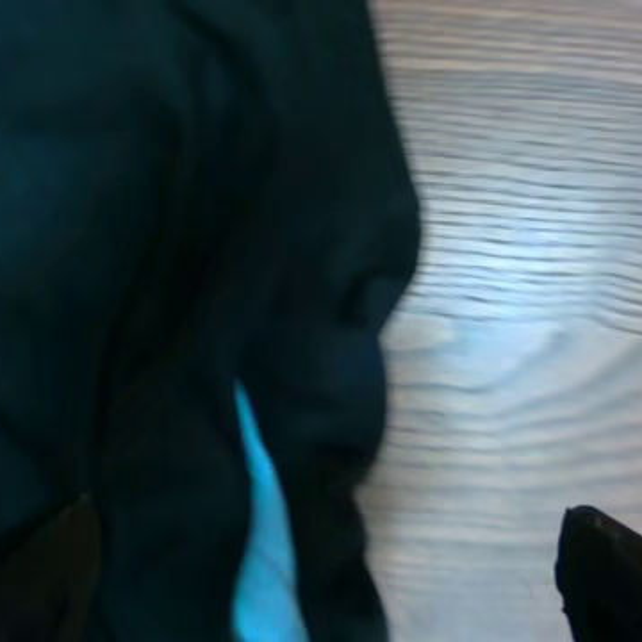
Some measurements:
sideways offset the black garment at 90,204 vs gripper
A rough figure will do. Tell me briefly.
Roughly 0.08 m left.
What is the forward (approach-axis) distance from the jaw tips to the black garment at 90,204? A rough figure will do. Tell me briefly.
That'd be 0.11 m.
Using the camera on the wrist, should the hand be nudged up or down to point right at the black garment at 90,204? Tell me briefly.
It's up.
